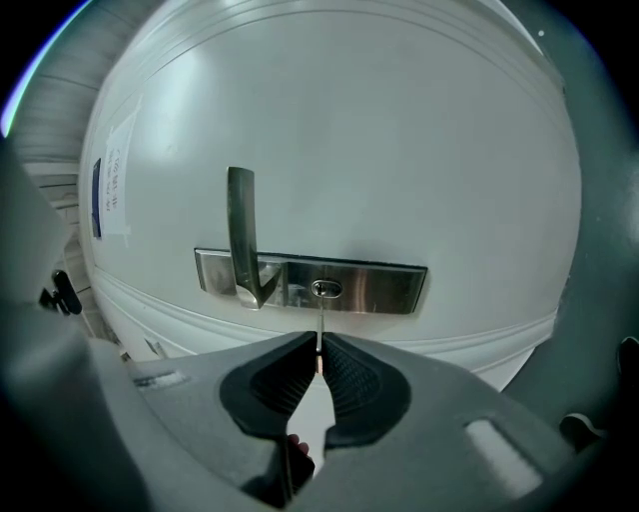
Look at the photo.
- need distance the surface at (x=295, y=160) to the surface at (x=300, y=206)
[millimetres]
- 51 millimetres
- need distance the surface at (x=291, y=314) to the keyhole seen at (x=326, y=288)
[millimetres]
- 72 millimetres
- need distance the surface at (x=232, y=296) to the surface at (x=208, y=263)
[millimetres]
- 58 millimetres
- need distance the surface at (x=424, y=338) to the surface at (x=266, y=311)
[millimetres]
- 256 millimetres
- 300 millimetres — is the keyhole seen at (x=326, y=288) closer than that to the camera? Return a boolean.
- True
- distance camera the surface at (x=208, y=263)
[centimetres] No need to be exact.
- 18 centimetres
